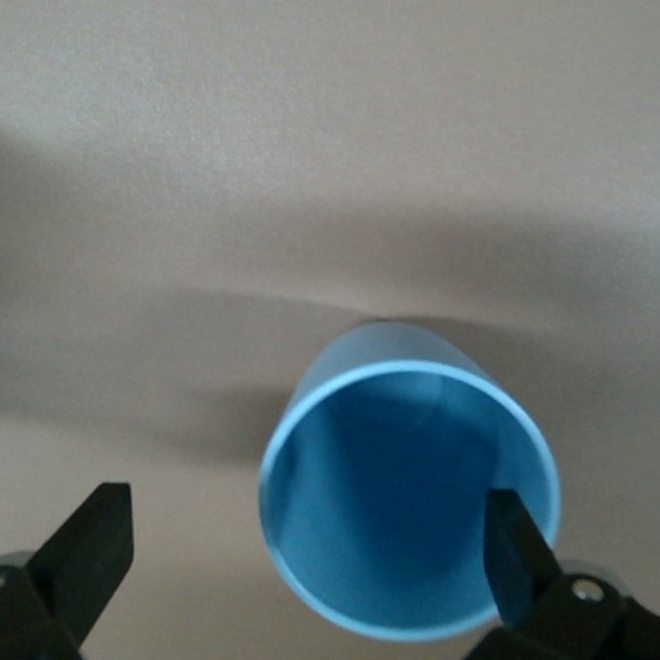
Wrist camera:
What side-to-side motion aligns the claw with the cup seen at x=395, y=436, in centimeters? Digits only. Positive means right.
3.1

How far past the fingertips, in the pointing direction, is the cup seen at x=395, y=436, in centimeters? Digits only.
9.1

